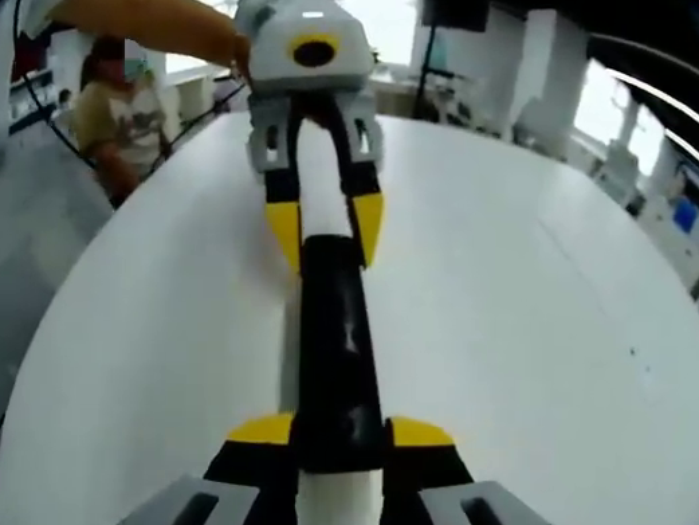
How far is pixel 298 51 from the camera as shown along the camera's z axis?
0.131 m

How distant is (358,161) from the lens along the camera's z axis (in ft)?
0.580

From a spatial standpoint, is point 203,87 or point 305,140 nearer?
point 305,140

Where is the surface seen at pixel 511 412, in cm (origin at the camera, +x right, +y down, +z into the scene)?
(10.8, 9.6, 14.5)

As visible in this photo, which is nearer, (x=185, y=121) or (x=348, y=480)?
(x=348, y=480)

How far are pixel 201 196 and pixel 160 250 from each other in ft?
0.319

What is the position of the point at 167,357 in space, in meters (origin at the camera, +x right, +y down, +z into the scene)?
(-0.118, 0.061, 0.149)

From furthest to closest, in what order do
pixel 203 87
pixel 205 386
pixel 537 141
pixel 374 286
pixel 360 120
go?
1. pixel 203 87
2. pixel 537 141
3. pixel 374 286
4. pixel 360 120
5. pixel 205 386

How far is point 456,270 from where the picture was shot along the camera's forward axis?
0.790 feet

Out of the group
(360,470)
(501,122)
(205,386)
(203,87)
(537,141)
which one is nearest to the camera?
(360,470)

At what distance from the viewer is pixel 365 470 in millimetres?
95

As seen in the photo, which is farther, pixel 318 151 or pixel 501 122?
pixel 501 122

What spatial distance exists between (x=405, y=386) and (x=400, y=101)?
84.23 inches

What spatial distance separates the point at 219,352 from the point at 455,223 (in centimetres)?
26.4

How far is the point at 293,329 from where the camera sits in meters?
0.179

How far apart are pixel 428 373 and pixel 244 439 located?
0.409 feet

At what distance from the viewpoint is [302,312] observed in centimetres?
15.9

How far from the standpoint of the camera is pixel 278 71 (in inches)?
5.57

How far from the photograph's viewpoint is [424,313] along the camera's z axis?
201mm

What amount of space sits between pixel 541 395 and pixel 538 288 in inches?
4.71

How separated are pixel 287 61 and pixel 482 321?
0.741 feet

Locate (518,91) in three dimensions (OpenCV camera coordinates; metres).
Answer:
(2.221, -2.266, 2.737)

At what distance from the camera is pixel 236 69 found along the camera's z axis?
7.62 inches
